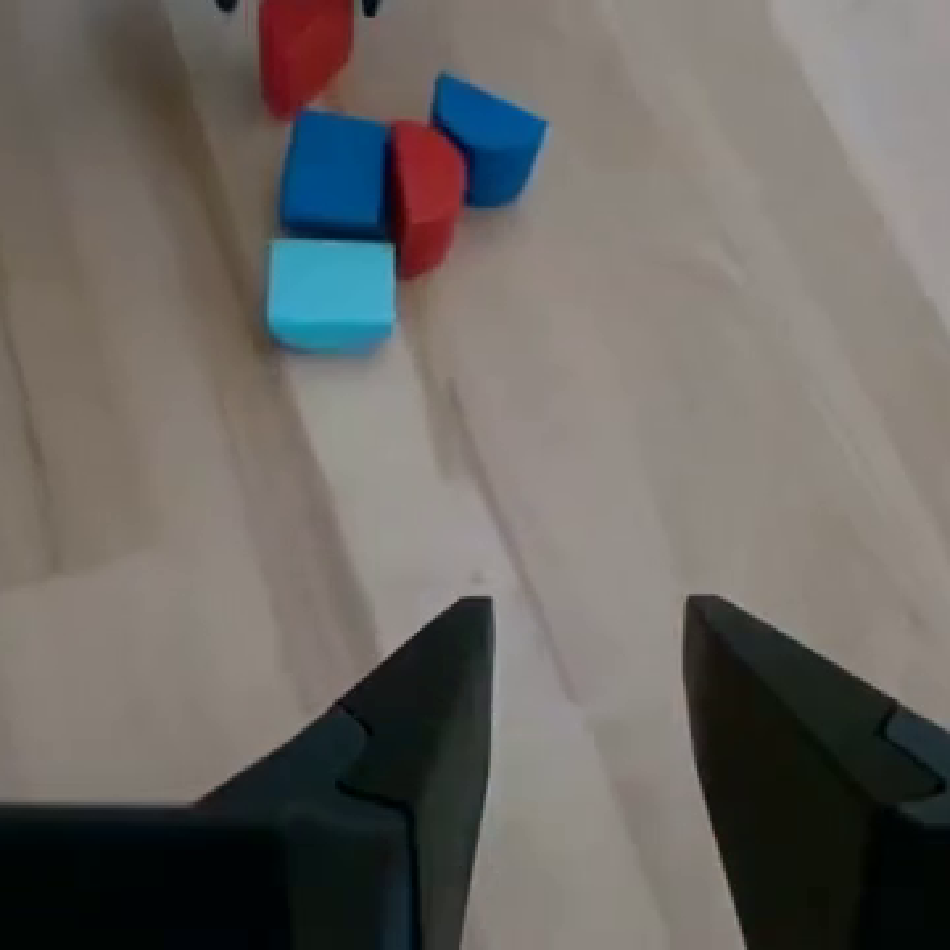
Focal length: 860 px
[INFO] the blue block at (497, 133) along-axis offset from the jaw tips: 19cm
[INFO] the red block at (428, 162) left-right offset relative to the gripper: Left by 3cm
[INFO] viewer distance to the red block at (428, 162): 26cm
